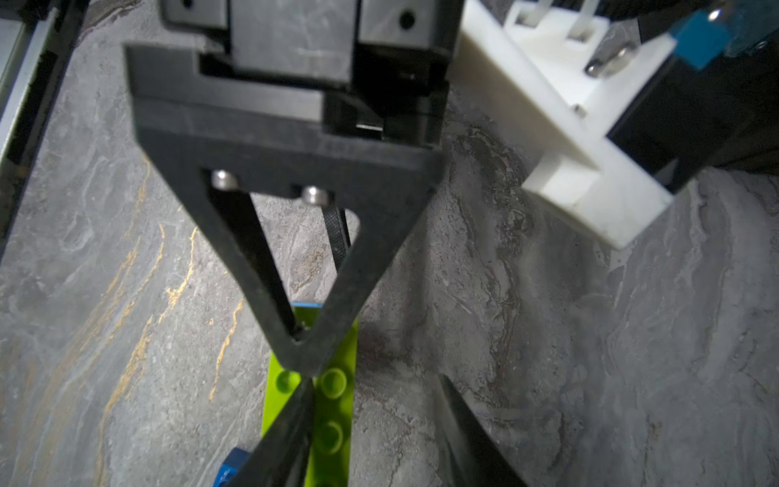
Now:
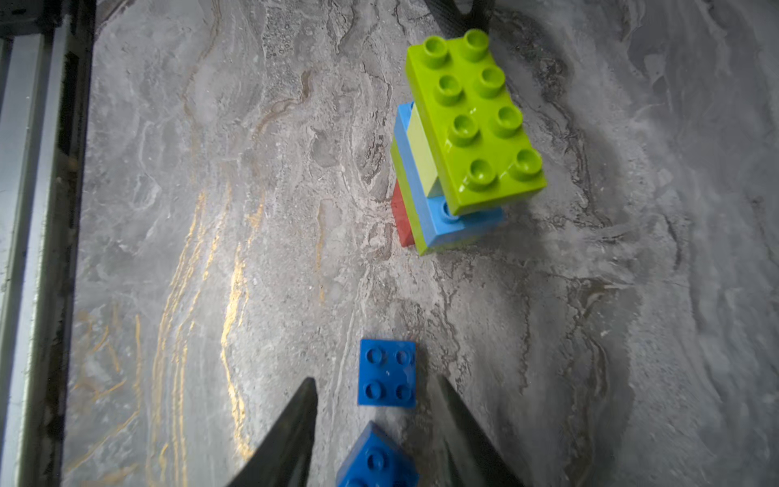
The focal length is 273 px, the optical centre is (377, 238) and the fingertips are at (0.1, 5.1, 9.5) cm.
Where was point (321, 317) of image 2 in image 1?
[204, 415]
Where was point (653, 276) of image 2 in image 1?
[526, 470]
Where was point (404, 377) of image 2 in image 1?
out of view
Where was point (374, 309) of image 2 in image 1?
[255, 422]
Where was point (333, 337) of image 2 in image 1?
[208, 438]
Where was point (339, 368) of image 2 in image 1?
[204, 470]
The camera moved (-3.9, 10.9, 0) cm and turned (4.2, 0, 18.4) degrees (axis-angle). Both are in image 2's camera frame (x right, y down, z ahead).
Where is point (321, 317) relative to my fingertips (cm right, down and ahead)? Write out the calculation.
Same point in image 1: (204, 415)
Lens distortion: small
Without the rotation = (204, 415) rotated by (-4.2, 0, -18.4) degrees = (266, 494)
Disparity in y = 494 - 317 = 177 px
Pixels from centre = 494 - 238 = 256 px
Depth = (focal length · move down - pixels from centre · move ahead) / disparity = (273 · 10.9 - 256 · 0) / 177 = (2975.7 - 0) / 177 = 2975.7 / 177 = 16.8 cm
Right of the camera ≈ -3.5 cm
Down from the camera ≈ 4.5 cm
From the fingertips = (right, down, depth) - fingertips = (-3.5, 4.5, 16.8) - (0.1, 5.1, 9.5) = (-3.6, -0.6, 7.3) cm
Between the fingers? no
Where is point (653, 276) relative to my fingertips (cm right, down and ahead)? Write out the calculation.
Same point in image 1: (526, 470)
Lens distortion: small, but non-square pixels can throw off triangulation
Estimated depth ≈ 19.9 cm
Right of the camera ≈ 20.2 cm
Down from the camera ≈ 2.6 cm
From the fingertips = (right, down, depth) - fingertips = (20.2, 2.6, 19.9) - (0.1, 5.1, 9.5) = (20.1, -2.5, 10.4) cm
Between the fingers? no
